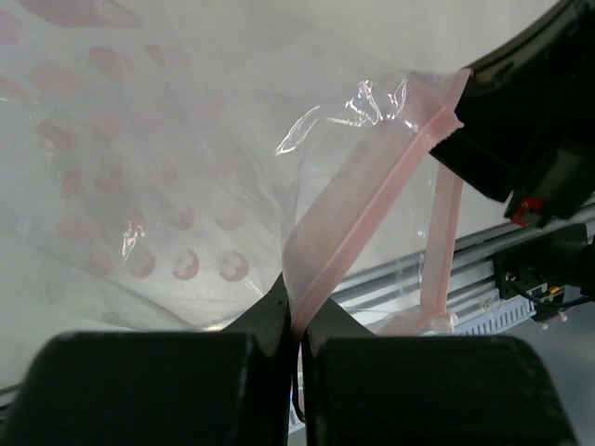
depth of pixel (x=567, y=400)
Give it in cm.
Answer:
59.4 centimeters.
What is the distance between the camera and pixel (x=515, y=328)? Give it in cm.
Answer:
53.5 centimeters.
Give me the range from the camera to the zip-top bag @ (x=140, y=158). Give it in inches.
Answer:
12.7 inches.
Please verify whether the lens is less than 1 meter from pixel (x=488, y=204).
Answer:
Yep.
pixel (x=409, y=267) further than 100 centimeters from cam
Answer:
Nope.
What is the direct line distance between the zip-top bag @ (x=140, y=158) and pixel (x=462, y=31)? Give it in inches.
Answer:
16.6 inches.
